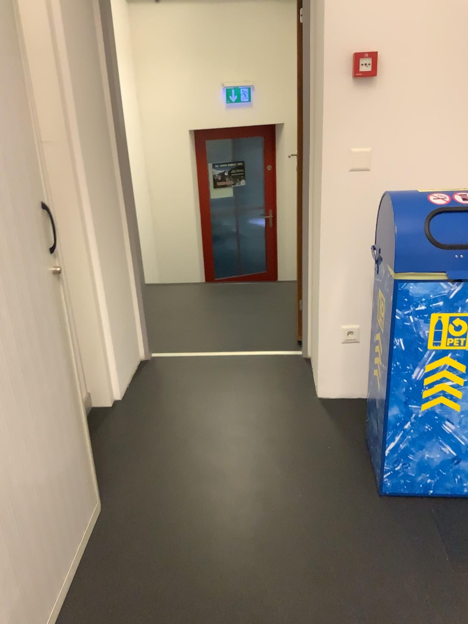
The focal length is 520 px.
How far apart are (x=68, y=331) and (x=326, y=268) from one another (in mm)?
1246

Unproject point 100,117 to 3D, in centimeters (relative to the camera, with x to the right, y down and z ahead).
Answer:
(-60, -85, 236)

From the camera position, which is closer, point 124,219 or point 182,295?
point 124,219

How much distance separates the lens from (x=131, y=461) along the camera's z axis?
220cm

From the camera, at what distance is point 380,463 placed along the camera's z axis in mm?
1895

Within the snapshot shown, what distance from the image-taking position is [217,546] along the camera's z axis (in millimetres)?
1760

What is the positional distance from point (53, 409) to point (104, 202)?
1.21 meters

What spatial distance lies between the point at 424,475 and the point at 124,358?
5.25 ft

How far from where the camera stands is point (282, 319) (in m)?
3.51

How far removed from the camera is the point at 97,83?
231 centimetres

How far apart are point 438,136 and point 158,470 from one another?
1.76 meters

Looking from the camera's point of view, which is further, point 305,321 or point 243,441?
point 305,321

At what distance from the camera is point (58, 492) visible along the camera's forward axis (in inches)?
61.6

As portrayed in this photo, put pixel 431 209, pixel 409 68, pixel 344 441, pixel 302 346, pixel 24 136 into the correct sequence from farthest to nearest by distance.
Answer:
pixel 302 346, pixel 344 441, pixel 409 68, pixel 431 209, pixel 24 136

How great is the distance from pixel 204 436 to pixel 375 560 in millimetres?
911

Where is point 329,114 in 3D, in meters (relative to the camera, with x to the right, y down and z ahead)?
(0.39, -0.77, 2.10)

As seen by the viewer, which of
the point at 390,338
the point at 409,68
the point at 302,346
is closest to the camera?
the point at 390,338

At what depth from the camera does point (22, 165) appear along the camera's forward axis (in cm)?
133

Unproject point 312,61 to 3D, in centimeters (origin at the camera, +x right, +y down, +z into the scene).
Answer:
(31, -96, 204)

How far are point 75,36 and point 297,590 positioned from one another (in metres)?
2.24

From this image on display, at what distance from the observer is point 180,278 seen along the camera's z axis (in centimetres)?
497

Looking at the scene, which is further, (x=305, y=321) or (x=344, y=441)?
(x=305, y=321)

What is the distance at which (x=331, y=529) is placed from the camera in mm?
1801
